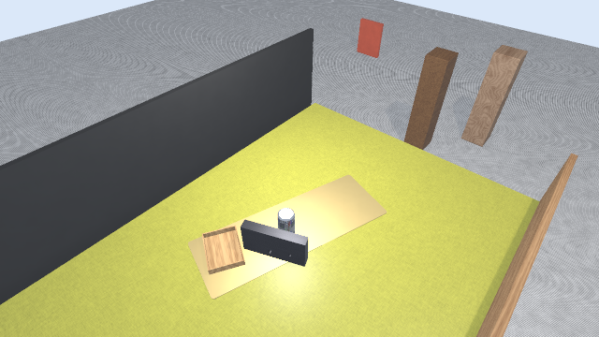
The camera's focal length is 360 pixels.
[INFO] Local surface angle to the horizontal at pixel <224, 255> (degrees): 0
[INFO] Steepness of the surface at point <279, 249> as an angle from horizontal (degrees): 90
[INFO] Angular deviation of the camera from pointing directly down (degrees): 48
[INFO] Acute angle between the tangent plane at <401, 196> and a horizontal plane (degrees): 0
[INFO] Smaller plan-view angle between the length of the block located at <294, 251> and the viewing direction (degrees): 71
